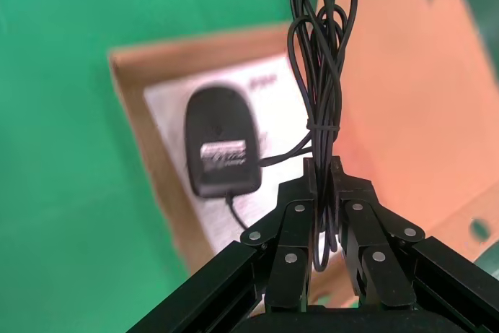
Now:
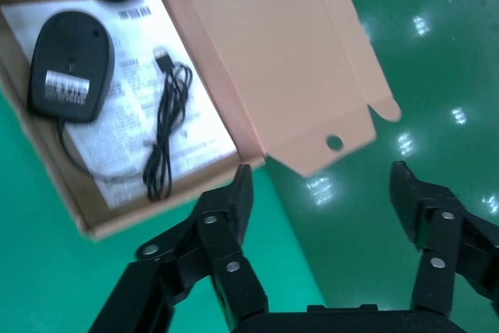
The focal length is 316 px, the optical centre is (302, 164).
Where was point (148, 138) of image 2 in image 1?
hidden
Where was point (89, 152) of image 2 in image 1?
hidden
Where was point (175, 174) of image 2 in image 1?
hidden
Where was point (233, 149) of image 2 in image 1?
hidden
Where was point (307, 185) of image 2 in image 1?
hidden
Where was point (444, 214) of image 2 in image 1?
on the gripper
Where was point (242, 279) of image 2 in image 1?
on the gripper
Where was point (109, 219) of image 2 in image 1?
hidden
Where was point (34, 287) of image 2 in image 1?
out of view
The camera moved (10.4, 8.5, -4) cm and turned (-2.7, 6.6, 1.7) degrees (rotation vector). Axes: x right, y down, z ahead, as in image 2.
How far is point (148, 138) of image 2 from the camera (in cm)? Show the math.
Match in image 1: hidden, so can't triangulate
Depth ≈ 33.1 cm
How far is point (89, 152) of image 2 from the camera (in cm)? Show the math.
Match in image 1: hidden, so can't triangulate
Depth ≈ 30.0 cm
